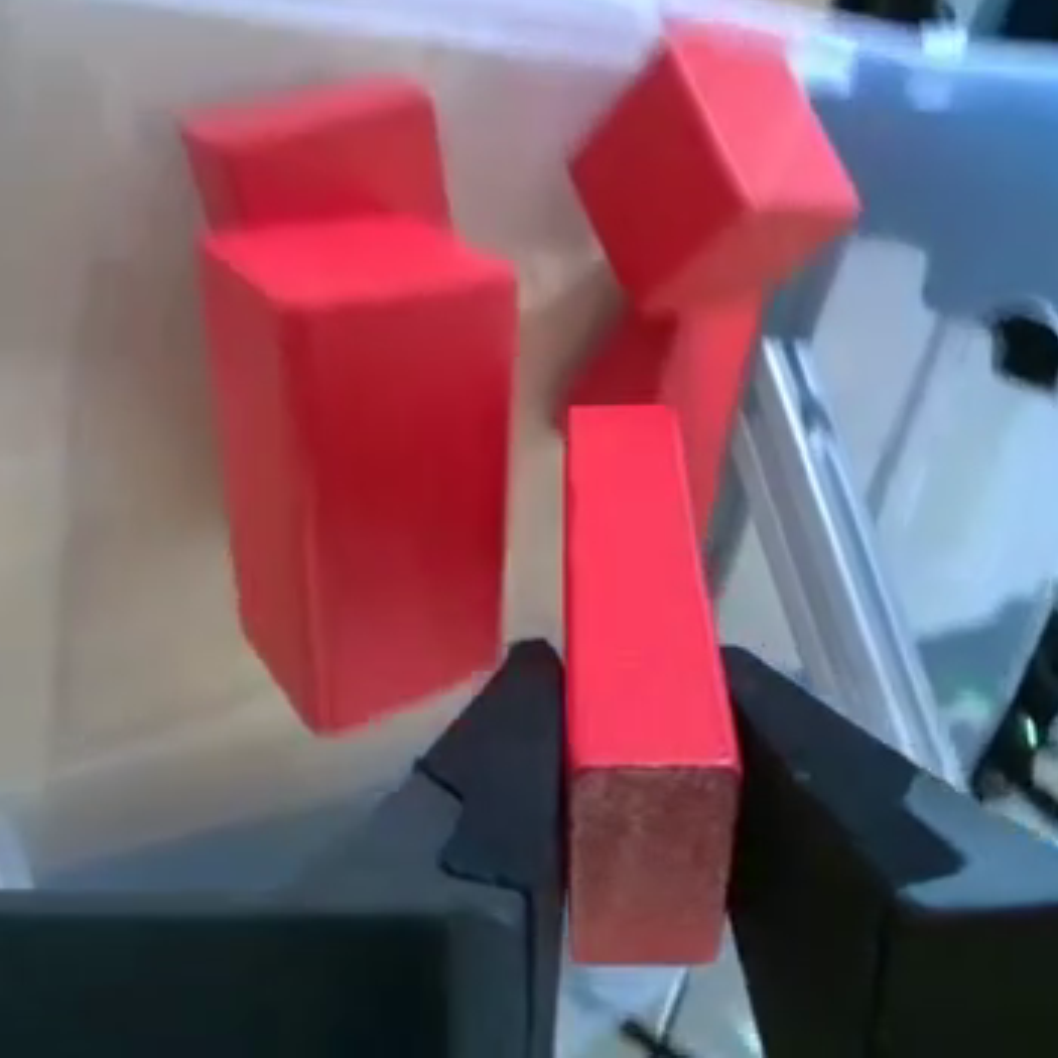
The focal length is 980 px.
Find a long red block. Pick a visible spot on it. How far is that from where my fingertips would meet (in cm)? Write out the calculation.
Where the fingertips would meet: pixel (620, 696), depth ~ 11.0 cm
Long red block: pixel (717, 194), depth ~ 14.5 cm
Ahead = object depth - fingertip depth = 14.5 - 11.0 = 3.5 cm
Right of the fingertips ~ 1.8 cm
Down from the fingertips ~ -6.8 cm
Straight-line distance = sqrt(ahead**2 + right**2 + down**2) = sqrt(3.5**2 + 1.8**2 + (-6.8)**2) = 7.9 cm
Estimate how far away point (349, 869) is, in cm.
6.0
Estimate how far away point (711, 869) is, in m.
0.081
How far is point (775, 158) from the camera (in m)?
0.148
